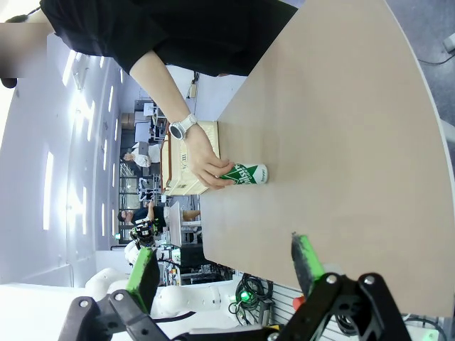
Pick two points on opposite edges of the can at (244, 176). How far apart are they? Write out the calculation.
True span ≈ 4.9 cm
Edge pixels: (244, 165), (244, 184)
Apparent span = 184 - 165 = 19 px
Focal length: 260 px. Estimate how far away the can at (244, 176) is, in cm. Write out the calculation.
Distance from the camera = focal length * true span / apparent span = 260 * 4.9 / 19 = 67.1 cm
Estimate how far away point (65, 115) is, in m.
3.83
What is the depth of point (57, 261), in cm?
331.4
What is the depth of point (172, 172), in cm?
94.5
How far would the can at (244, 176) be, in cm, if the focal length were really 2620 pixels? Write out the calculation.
Distance from the camera = focal length * true span / apparent span = 2620 * 4.9 / 19 = 675.7 cm
